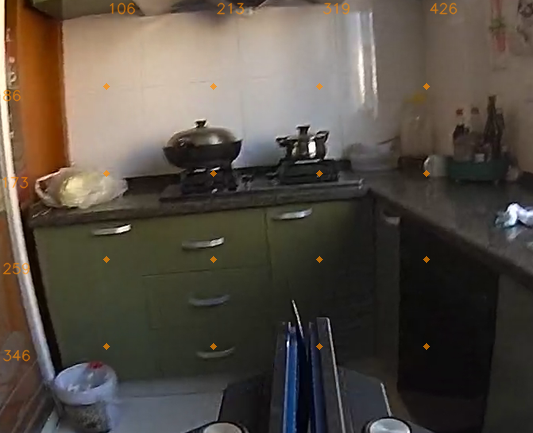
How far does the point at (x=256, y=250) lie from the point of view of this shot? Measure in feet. Maybe 5.8 ft.
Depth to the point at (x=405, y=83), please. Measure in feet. 7.4 ft from the camera.
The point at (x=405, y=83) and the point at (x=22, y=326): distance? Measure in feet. Around 6.5 ft.
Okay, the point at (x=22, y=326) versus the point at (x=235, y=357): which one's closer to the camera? Should be the point at (x=22, y=326).
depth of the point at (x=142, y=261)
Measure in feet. I'd say 5.7 ft.
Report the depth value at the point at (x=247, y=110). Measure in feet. I'd estimate 7.2 ft.
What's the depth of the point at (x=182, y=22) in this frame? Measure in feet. It's about 6.9 ft away.
